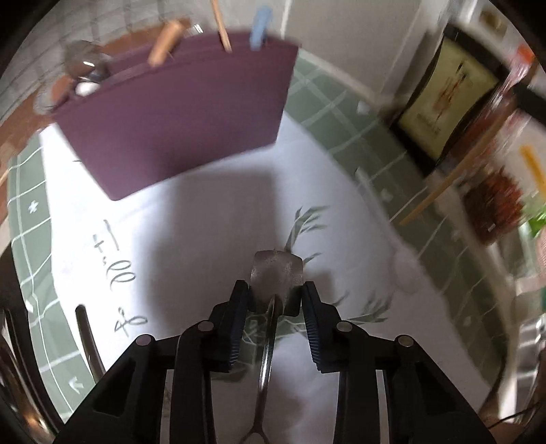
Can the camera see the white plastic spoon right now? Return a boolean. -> True
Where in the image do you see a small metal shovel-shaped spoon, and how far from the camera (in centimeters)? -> (277, 273), 12 cm
